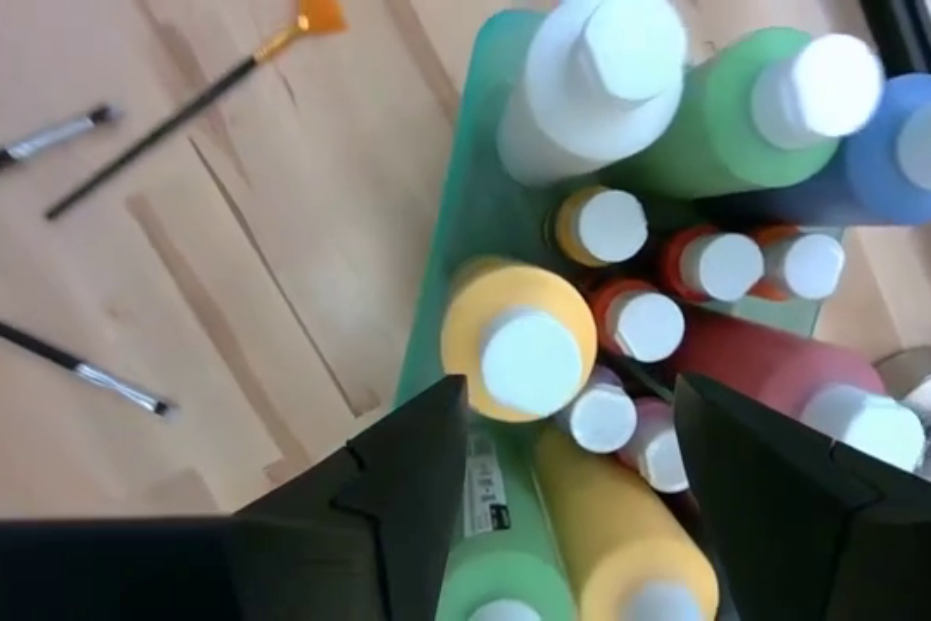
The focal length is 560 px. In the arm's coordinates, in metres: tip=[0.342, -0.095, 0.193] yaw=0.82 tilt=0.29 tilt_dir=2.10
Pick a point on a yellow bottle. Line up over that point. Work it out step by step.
Yellow bottle: pixel (514, 342)
Going straight down, the gripper lands at: (560, 361)
Error right in the image ~ -0.013 m
Error up in the image ~ 0.006 m
Image right, in the arm's axes = (cos(yaw), sin(yaw)) = (cos(0.82), sin(0.82)) = (0.682, 0.731)
Image up, in the arm's axes = (-sin(yaw), cos(yaw)) = (-0.731, 0.682)
Move = error right * image right + error up * image up = -0.013 * (0.682, 0.731) + 0.006 * (-0.731, 0.682) = (-0.013, -0.005) m
Target = tip + move = (0.342, -0.095) + (-0.013, -0.005) = (0.329, -0.100) m
Distance to move = sqrt((-0.013)**2 + (-0.005)**2) = 0.014 m
Lined up already (within 0.02 m)? 0.014 < 0.02, so yes
